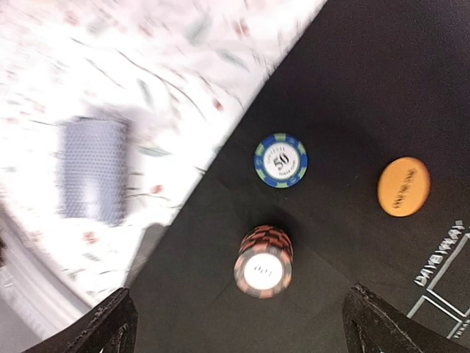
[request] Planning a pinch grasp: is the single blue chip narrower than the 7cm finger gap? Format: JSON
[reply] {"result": true}
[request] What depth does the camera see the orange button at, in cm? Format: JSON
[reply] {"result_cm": 17.4}
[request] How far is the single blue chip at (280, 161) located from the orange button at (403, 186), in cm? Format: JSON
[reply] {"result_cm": 10.6}
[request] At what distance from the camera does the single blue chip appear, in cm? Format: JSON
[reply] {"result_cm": 18.5}
